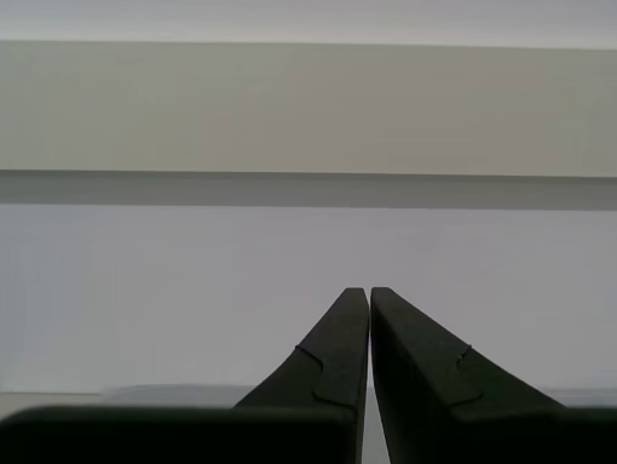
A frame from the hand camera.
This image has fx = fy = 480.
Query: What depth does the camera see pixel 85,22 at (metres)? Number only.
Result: 0.407
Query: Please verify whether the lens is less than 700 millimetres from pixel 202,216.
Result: yep
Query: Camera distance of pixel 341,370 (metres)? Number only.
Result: 0.065
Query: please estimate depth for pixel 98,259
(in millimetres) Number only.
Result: 504
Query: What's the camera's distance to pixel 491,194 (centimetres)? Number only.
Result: 47.3
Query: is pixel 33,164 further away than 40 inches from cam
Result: nope
